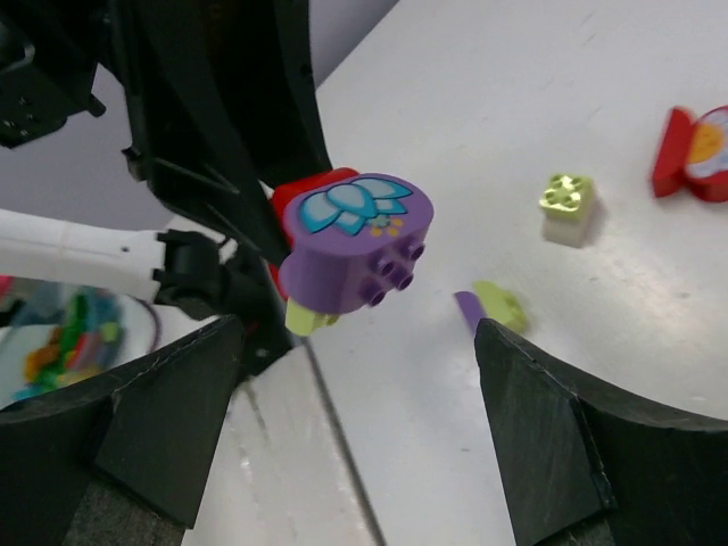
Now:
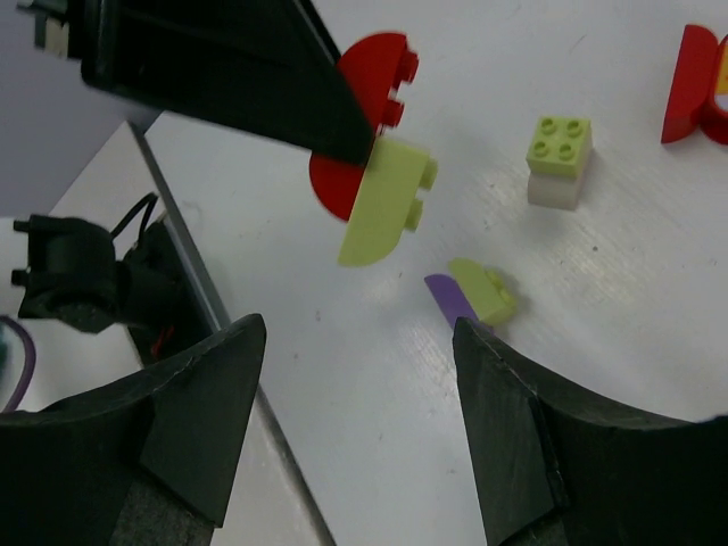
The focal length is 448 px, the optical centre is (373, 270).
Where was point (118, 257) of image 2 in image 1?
[221, 263]
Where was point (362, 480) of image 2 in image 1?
[394, 452]
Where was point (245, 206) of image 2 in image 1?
hidden
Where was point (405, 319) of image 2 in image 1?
[439, 326]
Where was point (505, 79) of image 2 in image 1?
[534, 138]
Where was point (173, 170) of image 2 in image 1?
hidden
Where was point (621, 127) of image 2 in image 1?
[622, 183]
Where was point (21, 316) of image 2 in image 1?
[154, 302]
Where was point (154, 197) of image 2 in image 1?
hidden
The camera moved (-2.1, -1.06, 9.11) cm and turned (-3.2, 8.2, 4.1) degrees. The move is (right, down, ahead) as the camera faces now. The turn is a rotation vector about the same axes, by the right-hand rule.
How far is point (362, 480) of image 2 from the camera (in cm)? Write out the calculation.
In image 1: (394, 452)
Lens distortion: small
With the camera's turn undone = (394, 452) rotated by (3.2, -8.2, -4.1) degrees = (342, 424)
Parallax in y = 424 - 480 = -56 px
Pixels from centre = 424 - 270 = 154 px
Depth = (focal length · move down - pixels from centre · move ahead) / parallax = (448 · (-1.06) - 154 · 9.11) / (-56) = (-474.88 - 1402.94) / (-56) = -1877.82 / (-56) = 33.5 cm
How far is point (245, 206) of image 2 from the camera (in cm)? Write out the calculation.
In image 1: hidden, so can't triangulate
Depth by eye ≈ 46.7 cm
